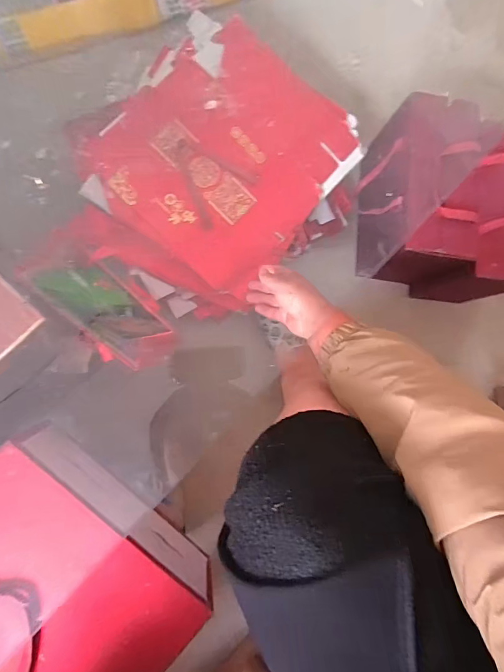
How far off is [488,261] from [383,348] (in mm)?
378

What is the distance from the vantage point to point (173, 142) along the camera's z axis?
63.1cm

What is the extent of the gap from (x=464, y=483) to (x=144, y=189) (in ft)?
1.952

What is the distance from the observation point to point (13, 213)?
3.381 ft

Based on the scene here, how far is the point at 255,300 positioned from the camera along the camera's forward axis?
23.59 inches

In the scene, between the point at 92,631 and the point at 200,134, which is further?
the point at 200,134

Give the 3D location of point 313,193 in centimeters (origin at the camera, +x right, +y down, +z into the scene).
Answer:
(10.7, -24.8, 66.3)

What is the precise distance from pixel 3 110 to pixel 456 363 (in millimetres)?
1158

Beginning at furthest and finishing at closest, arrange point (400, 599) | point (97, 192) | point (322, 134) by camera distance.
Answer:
point (322, 134) > point (97, 192) > point (400, 599)

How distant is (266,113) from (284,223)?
194mm

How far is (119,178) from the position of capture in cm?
61.7

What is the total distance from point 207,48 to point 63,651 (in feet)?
2.895

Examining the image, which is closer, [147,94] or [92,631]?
[92,631]

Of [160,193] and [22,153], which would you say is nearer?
[160,193]

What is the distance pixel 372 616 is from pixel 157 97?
0.733 m

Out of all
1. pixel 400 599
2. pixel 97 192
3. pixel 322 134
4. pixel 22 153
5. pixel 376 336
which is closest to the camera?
pixel 400 599

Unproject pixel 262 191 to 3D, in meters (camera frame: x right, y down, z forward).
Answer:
(0.018, -0.245, 0.647)

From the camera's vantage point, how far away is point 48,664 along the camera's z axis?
1.337ft

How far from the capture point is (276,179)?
650 mm

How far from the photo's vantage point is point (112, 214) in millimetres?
623

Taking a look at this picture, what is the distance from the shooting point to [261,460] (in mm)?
312

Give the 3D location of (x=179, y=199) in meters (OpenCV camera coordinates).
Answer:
(-0.121, -0.226, 0.632)

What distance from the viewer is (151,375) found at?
0.559 metres
